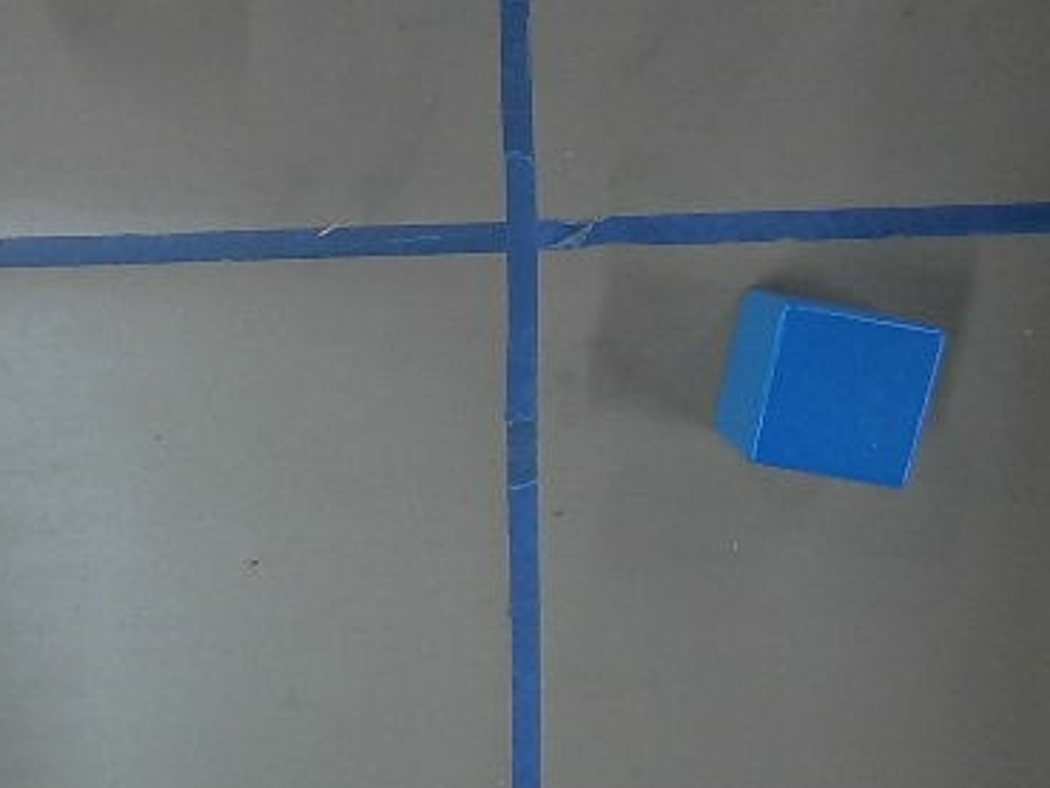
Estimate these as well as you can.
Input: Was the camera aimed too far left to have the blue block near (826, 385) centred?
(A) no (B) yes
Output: B
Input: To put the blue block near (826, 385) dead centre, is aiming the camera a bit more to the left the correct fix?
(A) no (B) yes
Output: A
